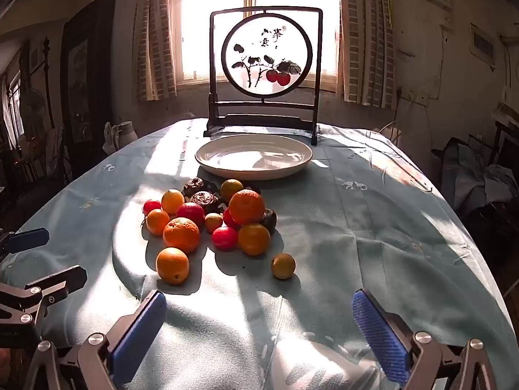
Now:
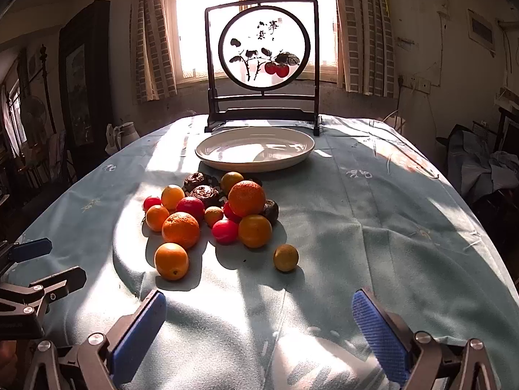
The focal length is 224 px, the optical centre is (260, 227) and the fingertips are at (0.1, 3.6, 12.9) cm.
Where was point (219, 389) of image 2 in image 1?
[220, 389]
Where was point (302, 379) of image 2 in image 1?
[299, 380]
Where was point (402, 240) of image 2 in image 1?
[395, 252]
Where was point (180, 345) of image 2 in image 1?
[182, 347]
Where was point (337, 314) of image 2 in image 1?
[332, 320]
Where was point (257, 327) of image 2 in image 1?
[257, 331]
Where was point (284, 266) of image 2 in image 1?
[282, 274]
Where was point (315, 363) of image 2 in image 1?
[311, 365]
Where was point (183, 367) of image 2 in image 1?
[186, 368]
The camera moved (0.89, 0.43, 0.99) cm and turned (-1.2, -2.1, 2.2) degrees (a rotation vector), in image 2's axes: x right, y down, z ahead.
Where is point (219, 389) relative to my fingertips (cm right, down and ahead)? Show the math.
Match in image 1: (220, 389)
Lens distortion: too large to triangulate
Estimated depth ≈ 12.4 cm
Right of the camera ≈ -2.9 cm
Down from the camera ≈ 11.3 cm
From the fingertips = (right, down, depth) - fingertips = (-2.9, 11.3, 12.4) - (0.1, 3.6, 12.9) = (-3.0, 7.7, -0.5) cm
Between the fingers? no
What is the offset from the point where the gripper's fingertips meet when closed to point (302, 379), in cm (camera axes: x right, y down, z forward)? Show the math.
Match in image 1: (299, 380)
Lens distortion: large, but it has little effect on this depth
Corrected for the turn = (299, 380) rotated by (1.2, 2.1, -2.2) degrees = (313, 373)
Shift in x = 313 - 302 = 11 px
Pixels from centre = 313 - 260 = 53 px
Depth = (focal length × move right - pixels from centre × move ahead) / shift = (224 × 0.89 - 53 × 0.99) / 11 = (199.36 - 52.47) / 11 = 146.89 / 11 = 13.4 cm
Right of the camera ≈ 3.0 cm
Down from the camera ≈ 11.1 cm
From the fingertips = (right, down, depth) - fingertips = (3.0, 11.1, 13.4) - (0.1, 3.6, 12.9) = (2.9, 7.5, 0.5) cm
Between the fingers? no
